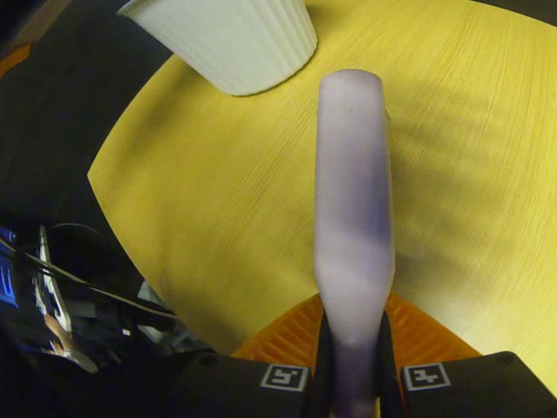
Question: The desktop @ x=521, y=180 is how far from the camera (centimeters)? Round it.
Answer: 15

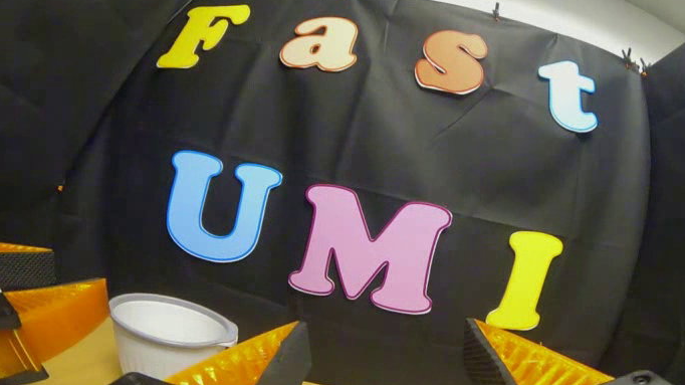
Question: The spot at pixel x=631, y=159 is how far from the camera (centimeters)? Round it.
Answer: 72

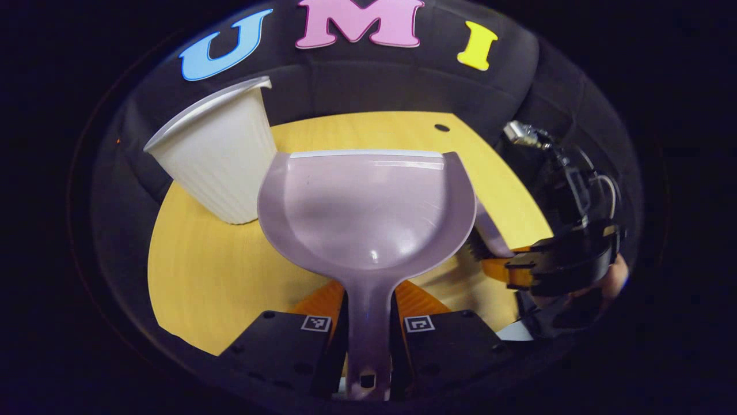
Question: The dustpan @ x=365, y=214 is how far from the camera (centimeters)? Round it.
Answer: 16

